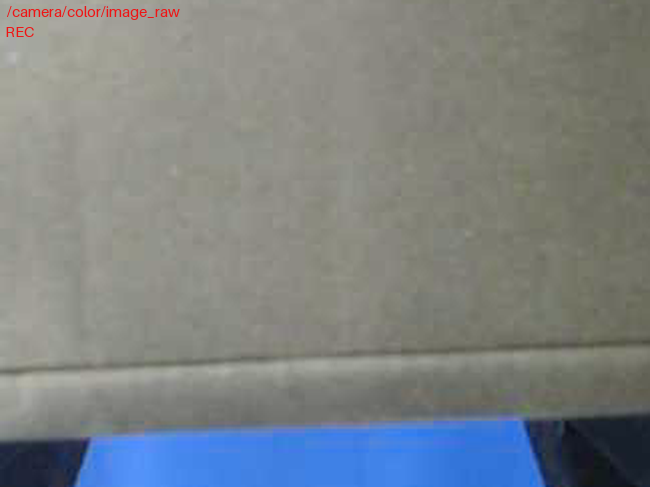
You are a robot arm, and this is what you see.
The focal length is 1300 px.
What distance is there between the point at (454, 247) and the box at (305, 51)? I'd say 0.018 m.
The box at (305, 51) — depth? Looks like 0.086 m.
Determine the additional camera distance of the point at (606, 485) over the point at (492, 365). I'd say 0.045 m.
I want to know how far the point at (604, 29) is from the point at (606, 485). About 0.069 m.
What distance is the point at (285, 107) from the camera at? The camera is 0.088 m from the point at (285, 107).
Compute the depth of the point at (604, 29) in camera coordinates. I'd say 0.086 m.
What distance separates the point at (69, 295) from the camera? About 0.093 m.
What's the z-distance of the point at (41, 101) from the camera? 0.087 m or so.
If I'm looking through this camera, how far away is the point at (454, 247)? 0.092 m.
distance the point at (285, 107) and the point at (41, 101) I'd say 0.016 m.
